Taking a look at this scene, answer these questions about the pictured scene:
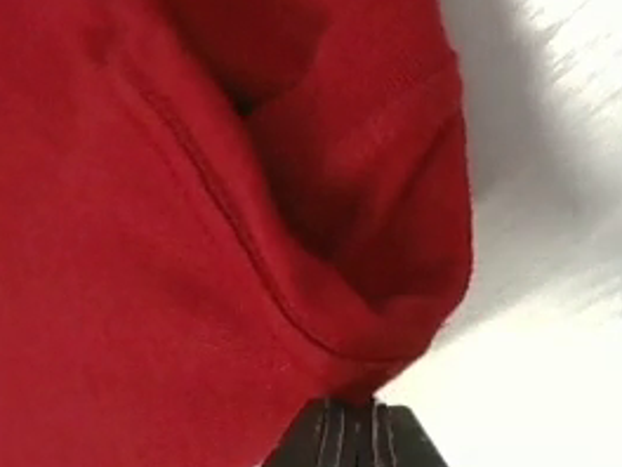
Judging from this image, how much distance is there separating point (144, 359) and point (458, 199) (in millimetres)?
82

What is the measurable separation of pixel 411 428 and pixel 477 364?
7.0 centimetres

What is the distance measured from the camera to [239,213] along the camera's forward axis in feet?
0.565

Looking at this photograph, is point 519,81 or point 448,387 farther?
point 448,387

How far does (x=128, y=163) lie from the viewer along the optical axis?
19.4cm

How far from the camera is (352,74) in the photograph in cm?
16.6

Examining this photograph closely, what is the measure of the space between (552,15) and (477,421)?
3.34 inches

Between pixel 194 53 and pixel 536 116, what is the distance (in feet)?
0.211

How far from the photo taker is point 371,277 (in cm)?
17.0

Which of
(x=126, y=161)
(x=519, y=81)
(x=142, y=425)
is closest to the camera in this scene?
(x=519, y=81)

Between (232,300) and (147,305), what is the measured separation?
0.90 inches

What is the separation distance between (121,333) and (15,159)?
0.045 meters

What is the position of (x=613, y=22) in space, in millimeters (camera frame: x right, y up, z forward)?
(50, 35, 153)

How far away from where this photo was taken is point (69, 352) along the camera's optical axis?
217mm

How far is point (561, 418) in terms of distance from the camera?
0.183 meters

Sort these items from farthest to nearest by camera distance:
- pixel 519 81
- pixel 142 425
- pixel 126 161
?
pixel 142 425
pixel 126 161
pixel 519 81

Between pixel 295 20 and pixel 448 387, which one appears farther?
pixel 448 387

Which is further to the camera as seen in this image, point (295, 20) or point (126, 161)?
point (126, 161)

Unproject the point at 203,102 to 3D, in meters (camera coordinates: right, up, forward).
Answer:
(-0.019, 0.024, 0.173)

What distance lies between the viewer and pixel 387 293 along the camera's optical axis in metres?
0.169

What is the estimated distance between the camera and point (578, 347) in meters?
0.176

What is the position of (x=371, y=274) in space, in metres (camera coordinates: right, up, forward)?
(0.011, -0.008, 0.170)

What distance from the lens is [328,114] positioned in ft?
0.553
